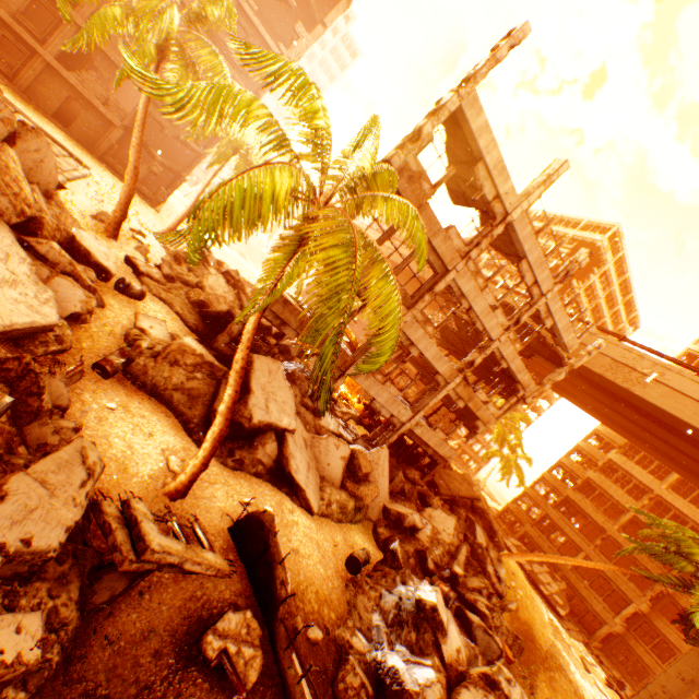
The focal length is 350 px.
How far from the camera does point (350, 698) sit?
23.5ft

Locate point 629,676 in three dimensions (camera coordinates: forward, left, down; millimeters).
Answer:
(31969, -25625, 29921)

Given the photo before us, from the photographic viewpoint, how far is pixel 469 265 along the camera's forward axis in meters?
14.7

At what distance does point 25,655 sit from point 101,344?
7473mm

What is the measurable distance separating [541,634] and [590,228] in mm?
54169

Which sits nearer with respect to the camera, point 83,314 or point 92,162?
point 83,314

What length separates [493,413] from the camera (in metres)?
20.1

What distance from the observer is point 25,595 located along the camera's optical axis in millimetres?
4516

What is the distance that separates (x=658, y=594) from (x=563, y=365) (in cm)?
2928

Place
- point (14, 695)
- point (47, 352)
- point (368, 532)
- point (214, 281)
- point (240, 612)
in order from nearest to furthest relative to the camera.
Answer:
point (14, 695) → point (240, 612) → point (47, 352) → point (368, 532) → point (214, 281)

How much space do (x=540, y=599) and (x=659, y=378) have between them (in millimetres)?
21446

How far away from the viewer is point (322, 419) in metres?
15.6

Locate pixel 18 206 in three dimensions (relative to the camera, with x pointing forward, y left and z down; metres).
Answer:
(8.27, 7.84, -3.37)

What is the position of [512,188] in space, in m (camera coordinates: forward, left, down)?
(13.57, -6.34, -6.26)

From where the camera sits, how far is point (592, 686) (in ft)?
79.5

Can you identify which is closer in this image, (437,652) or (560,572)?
(437,652)

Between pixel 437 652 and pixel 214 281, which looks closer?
pixel 437 652

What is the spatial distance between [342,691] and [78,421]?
8.00m

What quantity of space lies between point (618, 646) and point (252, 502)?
5437 centimetres

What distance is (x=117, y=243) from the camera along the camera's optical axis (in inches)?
596

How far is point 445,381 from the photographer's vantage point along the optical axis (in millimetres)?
17391

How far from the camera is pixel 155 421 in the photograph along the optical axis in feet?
30.7

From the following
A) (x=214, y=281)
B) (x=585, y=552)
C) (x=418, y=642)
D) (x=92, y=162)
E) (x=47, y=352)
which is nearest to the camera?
(x=47, y=352)
